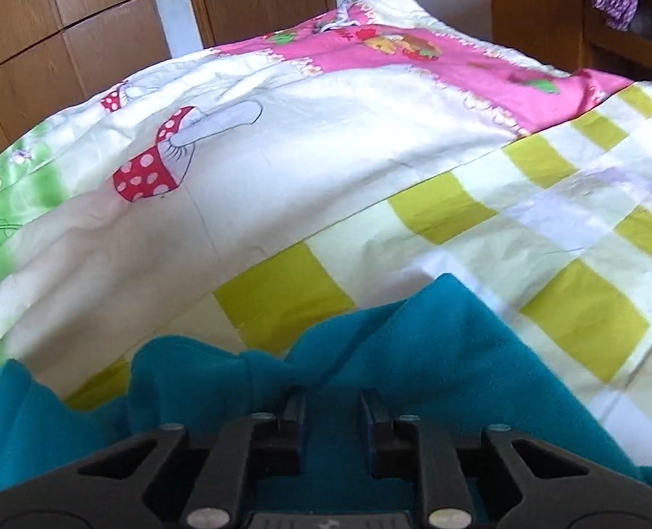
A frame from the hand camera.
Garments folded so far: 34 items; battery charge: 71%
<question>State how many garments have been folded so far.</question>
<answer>34 items have been folded so far.</answer>
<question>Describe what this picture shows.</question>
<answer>A black two-jawed gripper is over a teal cloth on a bed with a printed cover that has mushrooms and a green and white checked border.</answer>
<question>From the camera's point of view, is point (371, 338) or point (240, 311) farther away?</question>
<answer>Point (240, 311).</answer>
<question>Determine the additional camera distance of the wooden cabinet at (546, 12) over the teal fleece garment at (436, 354). Give it in inches.</question>
<answer>Approx. 28.0 in.</answer>
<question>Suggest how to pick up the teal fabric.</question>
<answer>Pinch a raised fold and lift gently.</answer>
<question>Give the depth of point (332, 483) relative to the camera. Give it in inches.</question>
<answer>Approx. 4.9 in.</answer>
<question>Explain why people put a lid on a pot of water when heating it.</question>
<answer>A lid traps heat and steam, so the water boils sooner.</answer>
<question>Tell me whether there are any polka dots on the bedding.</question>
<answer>Yes, on the mushroom caps.</answer>
